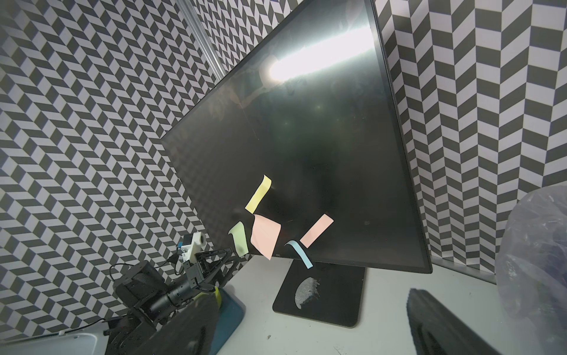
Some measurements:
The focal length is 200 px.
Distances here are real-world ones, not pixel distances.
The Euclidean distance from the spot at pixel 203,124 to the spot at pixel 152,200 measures 375 millimeters.
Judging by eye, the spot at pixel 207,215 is 559 millimeters from the camera.
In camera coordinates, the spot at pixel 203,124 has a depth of 410 millimeters.
